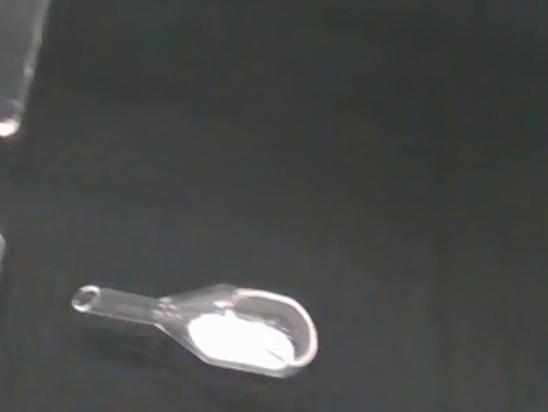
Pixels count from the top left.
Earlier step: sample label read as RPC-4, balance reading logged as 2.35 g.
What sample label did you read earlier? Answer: The sample label was RPC-4.
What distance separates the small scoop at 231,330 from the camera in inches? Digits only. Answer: 18.4
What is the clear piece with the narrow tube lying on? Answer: It is lying on a dark, plain surface.
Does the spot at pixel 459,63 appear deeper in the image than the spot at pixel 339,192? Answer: Yes
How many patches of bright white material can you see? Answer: There is one patch of bright white material.
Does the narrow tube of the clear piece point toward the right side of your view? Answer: No, the narrow tube points toward the left side of the view.
